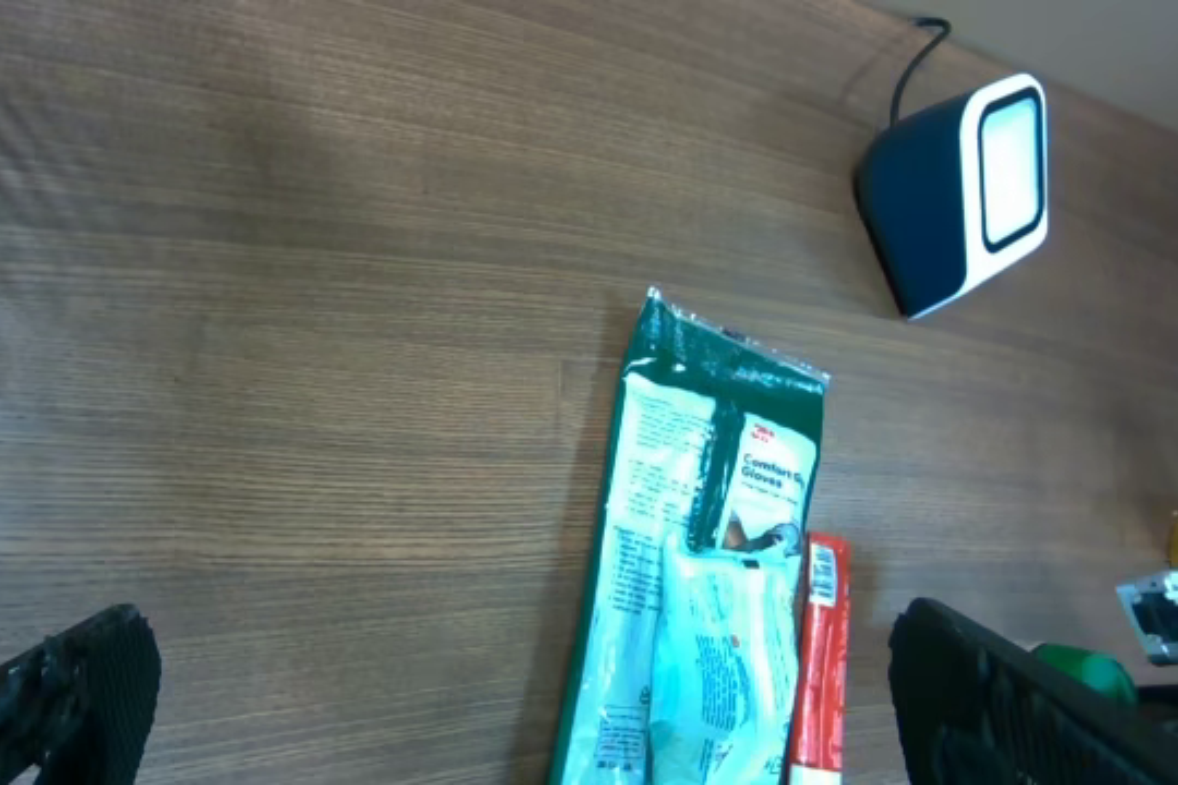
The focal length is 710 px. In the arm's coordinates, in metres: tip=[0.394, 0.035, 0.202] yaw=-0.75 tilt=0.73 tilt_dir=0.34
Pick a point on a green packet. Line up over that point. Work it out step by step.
Green packet: at (720, 402)
Where the gripper would land: (321, 561)
Gap right in the image ≈ 0.197 m
Gap up in the image ≈ 0.080 m
Image right, in the arm's axes = (cos(yaw), sin(yaw)) = (cos(-0.75), sin(-0.75)) = (0.732, -0.682)
Image up, in the arm's axes = (-sin(yaw), cos(yaw)) = (0.682, 0.732)
Move = gap right · image right + gap up · image up = 0.197 · (0.732, -0.682) + 0.080 · (0.682, 0.732) = (0.199, -0.076) m
Goal = tip + move = (0.394, 0.035) + (0.199, -0.076) = (0.593, -0.041) m
Length of the move = √(0.199² + (-0.076)²) = 0.213 m
Lined up to begin with (within 0.02 m)? 0.213 ≥ 0.02, so no
